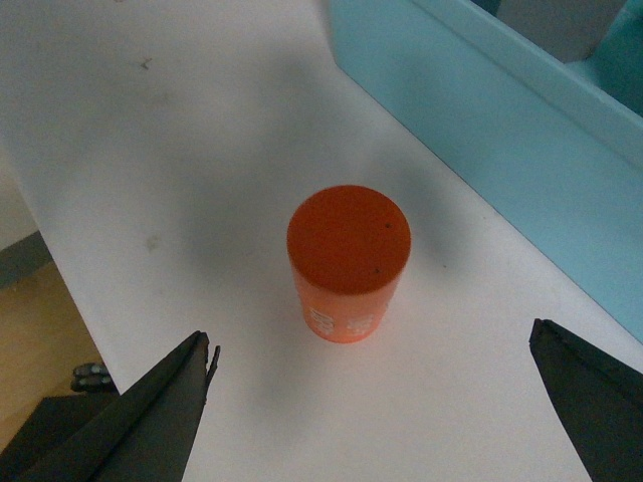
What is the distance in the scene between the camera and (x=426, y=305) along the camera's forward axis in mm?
221

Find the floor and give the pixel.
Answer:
[30,332]

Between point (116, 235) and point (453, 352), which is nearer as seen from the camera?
point (453, 352)

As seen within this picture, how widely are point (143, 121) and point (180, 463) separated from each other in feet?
0.82

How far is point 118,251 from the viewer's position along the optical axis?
9.15 inches

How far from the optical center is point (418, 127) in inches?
9.75

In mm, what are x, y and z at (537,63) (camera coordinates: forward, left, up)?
(155, -84, 71)

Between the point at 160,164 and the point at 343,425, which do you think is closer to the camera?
the point at 343,425

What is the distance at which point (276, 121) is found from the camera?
275 mm

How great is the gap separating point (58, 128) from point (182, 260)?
0.471 feet

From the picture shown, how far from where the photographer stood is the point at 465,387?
0.20 metres

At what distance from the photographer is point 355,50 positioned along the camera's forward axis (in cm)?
25.7

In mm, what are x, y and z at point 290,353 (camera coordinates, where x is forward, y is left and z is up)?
(206, 16, -56)

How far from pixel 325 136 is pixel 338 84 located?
4.9 centimetres

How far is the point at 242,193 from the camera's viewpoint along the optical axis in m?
0.25

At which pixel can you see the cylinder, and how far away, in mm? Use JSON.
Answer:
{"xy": [349, 259], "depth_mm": 141}

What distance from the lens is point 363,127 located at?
275mm

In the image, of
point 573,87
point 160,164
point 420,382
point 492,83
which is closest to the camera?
point 573,87

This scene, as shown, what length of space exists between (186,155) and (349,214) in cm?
15.6
